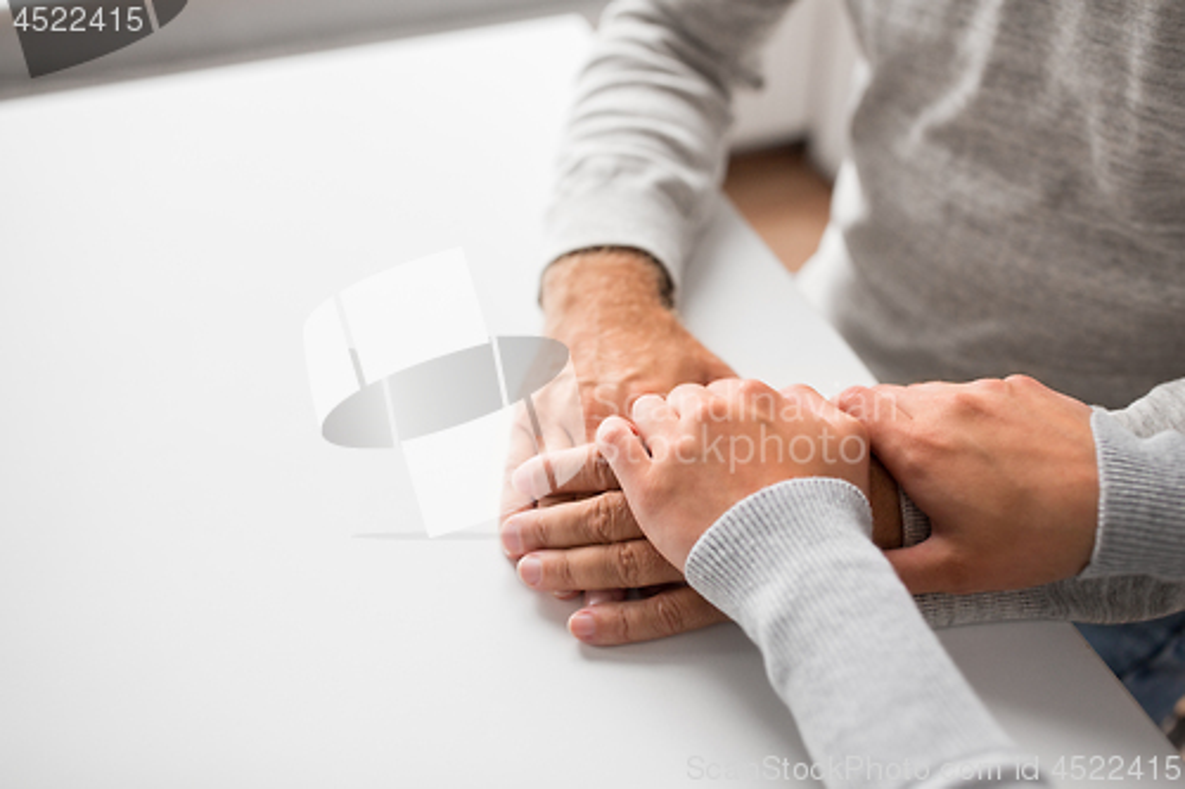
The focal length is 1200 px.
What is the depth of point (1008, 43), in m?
0.662
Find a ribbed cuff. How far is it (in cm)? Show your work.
Position in the image: (778, 539)
Opposite edges: (688, 581), (866, 498)
Span in pixels = √((866 - 688)² + (581 - 498)²) = 196 px
Actual span ≈ 8.5 cm
Distance from the camera = focal length × actual span / span in pixels = 1200 × 8.5 / 196 = 52.0 cm
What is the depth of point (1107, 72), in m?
0.630
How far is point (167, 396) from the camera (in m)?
0.636
